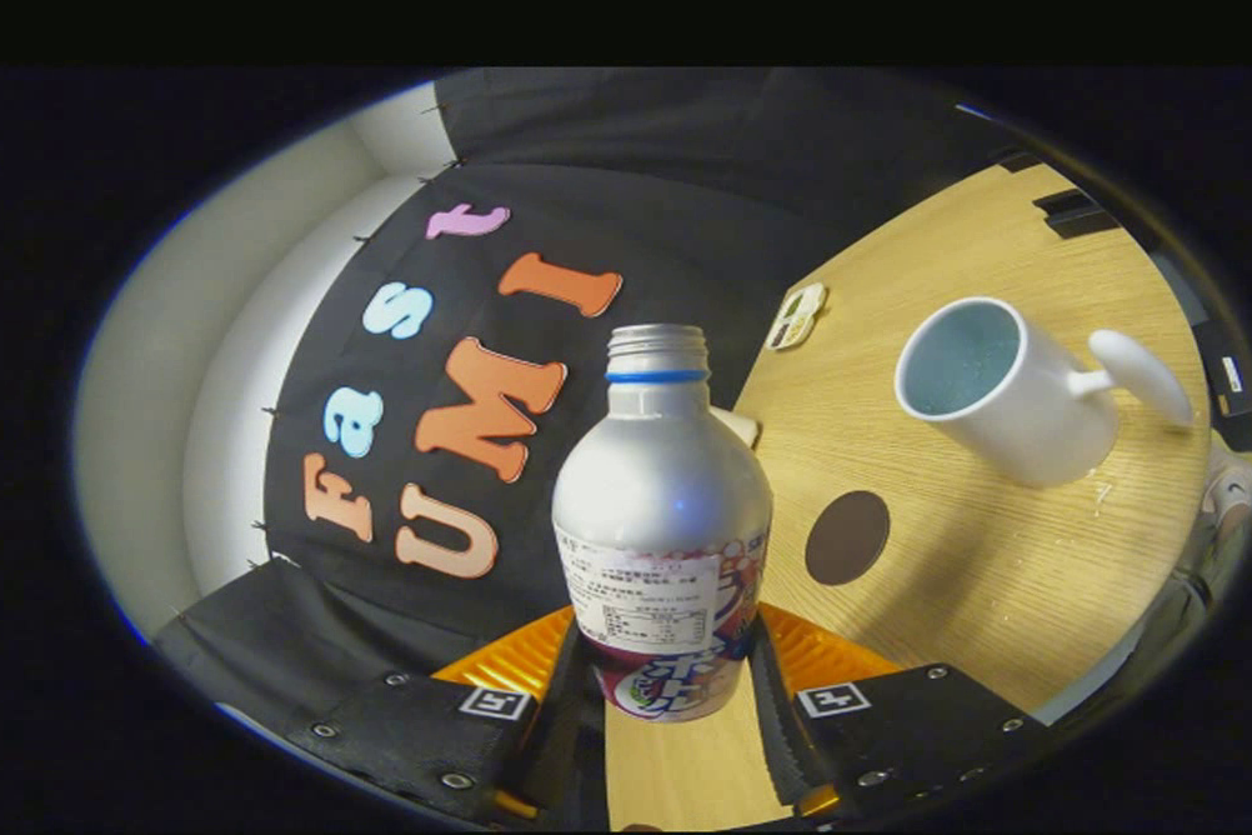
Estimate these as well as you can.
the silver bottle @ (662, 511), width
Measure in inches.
2.2 in.

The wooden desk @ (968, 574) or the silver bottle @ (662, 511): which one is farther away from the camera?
The wooden desk.

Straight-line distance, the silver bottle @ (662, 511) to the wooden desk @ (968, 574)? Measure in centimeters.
15.8 cm.

